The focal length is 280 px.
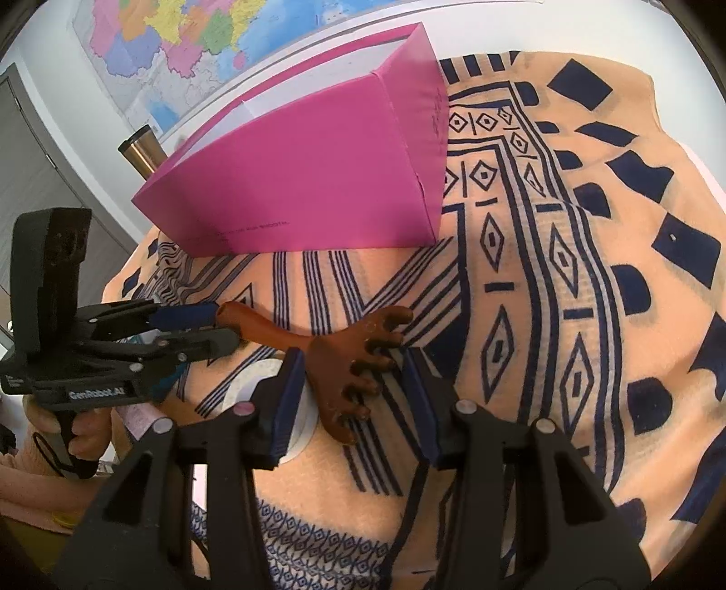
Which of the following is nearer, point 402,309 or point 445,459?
point 445,459

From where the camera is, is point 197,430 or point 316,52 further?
point 316,52

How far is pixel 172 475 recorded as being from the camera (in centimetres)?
4.8

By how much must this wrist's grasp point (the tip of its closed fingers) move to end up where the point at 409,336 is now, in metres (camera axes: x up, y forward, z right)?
(0.012, 0.004, 0.027)

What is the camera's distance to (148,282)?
1.049ft

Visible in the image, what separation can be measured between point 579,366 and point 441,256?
0.098 m

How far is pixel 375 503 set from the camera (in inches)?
3.52

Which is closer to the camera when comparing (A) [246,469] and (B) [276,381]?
(A) [246,469]

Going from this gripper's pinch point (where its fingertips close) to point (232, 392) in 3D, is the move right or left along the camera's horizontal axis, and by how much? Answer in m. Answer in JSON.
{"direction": "left", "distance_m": 0.070}

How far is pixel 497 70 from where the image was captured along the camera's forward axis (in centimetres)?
20.9

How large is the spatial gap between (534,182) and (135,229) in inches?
64.42

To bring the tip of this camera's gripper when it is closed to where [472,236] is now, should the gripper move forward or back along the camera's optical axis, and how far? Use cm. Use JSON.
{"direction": "forward", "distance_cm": 2.4}

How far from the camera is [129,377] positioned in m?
0.093

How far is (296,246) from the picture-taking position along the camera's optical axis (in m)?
0.209

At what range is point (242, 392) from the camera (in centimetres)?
13.9

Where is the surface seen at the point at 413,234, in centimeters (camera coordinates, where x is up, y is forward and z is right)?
(3.0, 16.0, 3.6)

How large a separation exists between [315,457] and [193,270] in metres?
0.250

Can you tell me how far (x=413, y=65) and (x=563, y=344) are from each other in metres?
0.171

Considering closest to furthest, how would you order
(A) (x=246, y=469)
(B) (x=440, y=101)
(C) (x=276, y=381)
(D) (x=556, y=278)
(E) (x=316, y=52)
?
1. (A) (x=246, y=469)
2. (C) (x=276, y=381)
3. (D) (x=556, y=278)
4. (B) (x=440, y=101)
5. (E) (x=316, y=52)

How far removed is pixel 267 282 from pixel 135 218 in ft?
4.529

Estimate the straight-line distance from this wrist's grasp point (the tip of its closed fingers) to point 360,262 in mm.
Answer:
72

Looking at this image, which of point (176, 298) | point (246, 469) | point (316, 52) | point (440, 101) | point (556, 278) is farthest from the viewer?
point (316, 52)

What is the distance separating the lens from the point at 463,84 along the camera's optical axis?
24.5 centimetres

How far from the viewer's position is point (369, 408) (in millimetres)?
118

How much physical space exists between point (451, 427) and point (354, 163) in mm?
119

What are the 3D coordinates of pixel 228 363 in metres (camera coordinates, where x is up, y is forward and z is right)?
(-0.053, 0.171, -0.084)

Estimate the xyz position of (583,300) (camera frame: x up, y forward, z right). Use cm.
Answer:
(-0.8, 10.1, 11.2)
